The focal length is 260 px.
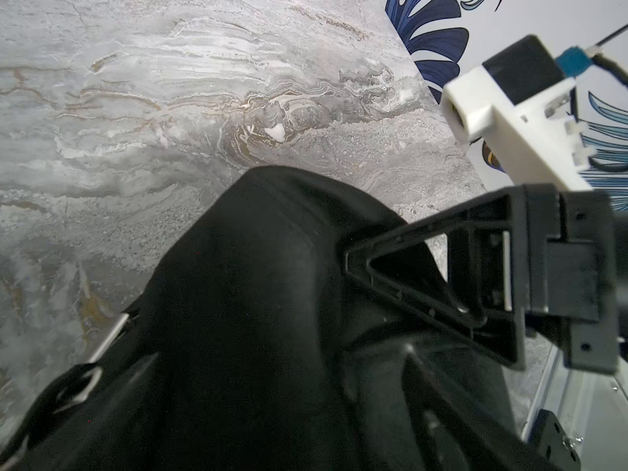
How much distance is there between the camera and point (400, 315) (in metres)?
0.149

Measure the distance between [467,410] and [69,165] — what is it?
22.9cm

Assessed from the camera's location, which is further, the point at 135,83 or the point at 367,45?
the point at 367,45

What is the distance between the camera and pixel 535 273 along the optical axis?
0.415 feet

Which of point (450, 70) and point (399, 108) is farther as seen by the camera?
point (450, 70)

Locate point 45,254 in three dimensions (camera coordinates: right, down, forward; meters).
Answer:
(-0.158, 0.011, 0.138)

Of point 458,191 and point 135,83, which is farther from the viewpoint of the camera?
point 458,191

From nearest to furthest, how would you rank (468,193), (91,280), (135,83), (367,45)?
(91,280) < (135,83) < (367,45) < (468,193)

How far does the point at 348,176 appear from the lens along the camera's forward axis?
28.1cm

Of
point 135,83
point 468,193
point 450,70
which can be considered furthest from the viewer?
point 450,70

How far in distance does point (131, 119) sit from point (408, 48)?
486mm

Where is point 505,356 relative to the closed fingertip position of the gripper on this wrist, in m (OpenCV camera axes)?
(0.097, 0.005, 0.037)

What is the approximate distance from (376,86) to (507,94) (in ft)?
0.736

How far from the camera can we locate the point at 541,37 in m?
0.376

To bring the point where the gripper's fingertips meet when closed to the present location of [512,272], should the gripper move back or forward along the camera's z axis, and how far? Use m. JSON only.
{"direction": "forward", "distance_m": 0.031}

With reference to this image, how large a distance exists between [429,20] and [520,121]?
410 millimetres

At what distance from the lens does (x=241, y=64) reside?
24.0cm

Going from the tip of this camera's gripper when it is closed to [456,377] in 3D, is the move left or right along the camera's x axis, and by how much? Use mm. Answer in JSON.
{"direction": "right", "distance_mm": 81}

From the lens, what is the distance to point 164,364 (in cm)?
10.0

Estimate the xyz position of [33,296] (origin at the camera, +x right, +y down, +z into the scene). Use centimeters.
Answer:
(-15.8, 3.3, 13.3)

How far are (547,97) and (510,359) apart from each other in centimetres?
12.5

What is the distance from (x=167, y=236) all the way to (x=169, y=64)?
138 millimetres

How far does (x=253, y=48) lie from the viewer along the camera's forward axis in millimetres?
253

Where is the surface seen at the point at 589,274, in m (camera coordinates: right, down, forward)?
(0.113, 0.015, 0.124)

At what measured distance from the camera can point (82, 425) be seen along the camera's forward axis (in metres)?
0.059

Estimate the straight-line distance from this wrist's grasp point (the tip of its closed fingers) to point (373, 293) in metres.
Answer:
0.070

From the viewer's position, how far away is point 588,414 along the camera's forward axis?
0.414m
